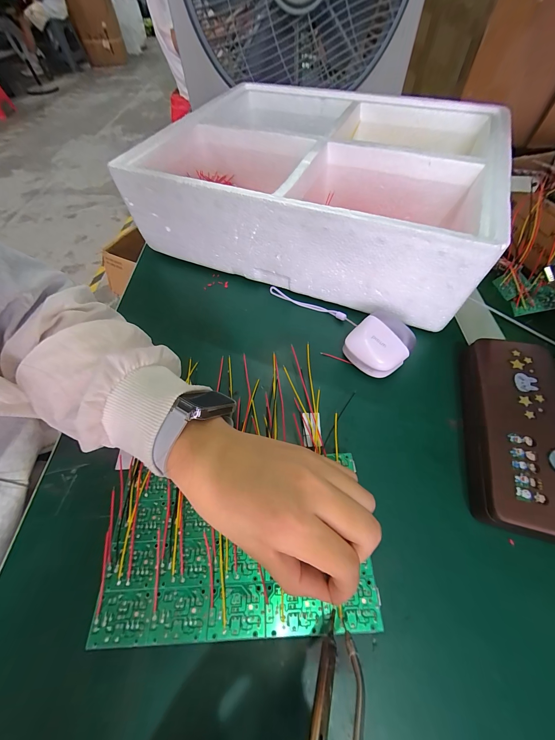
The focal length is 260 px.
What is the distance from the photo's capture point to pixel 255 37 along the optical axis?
1.323ft

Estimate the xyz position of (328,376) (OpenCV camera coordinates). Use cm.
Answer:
(5.2, 0.5, 26.5)

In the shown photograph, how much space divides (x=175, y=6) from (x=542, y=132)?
2.255ft

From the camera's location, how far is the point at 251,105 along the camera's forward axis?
0.43 m

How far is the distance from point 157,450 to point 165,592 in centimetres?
8.9

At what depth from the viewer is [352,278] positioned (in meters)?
0.26

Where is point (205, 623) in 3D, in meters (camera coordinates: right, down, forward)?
(-0.043, 0.152, 0.164)

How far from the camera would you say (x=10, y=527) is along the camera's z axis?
0.22 m

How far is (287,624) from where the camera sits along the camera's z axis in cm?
16.2

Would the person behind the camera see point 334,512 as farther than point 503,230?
No

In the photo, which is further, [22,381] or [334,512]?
[22,381]

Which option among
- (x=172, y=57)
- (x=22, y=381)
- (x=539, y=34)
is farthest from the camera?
(x=172, y=57)

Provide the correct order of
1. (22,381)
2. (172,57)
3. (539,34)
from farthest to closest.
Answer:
(172,57) → (539,34) → (22,381)

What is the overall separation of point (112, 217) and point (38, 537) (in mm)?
2239

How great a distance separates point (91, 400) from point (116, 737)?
0.621ft

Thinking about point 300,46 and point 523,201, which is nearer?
point 523,201

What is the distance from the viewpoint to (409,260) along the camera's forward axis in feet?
0.73

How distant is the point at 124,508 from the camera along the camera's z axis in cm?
19.7

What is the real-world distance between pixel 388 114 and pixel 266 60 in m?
0.23

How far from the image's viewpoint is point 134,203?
307mm

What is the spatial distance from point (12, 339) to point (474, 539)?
0.37 metres

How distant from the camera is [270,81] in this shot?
16.35 inches

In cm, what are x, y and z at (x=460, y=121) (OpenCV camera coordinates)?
(24.8, -33.7, 34.7)
